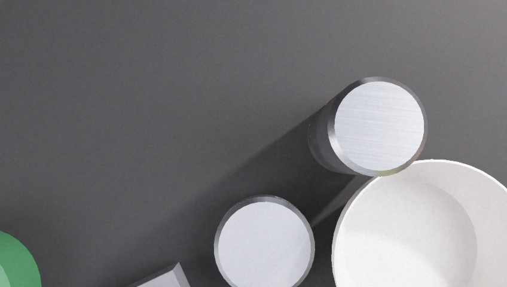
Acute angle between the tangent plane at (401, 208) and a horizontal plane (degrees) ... 0
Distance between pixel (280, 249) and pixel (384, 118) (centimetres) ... 14.7
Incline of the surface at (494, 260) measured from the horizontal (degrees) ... 64
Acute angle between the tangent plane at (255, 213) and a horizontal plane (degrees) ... 0
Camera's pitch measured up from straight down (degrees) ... 3
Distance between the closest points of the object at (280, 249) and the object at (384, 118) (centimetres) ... 4.4
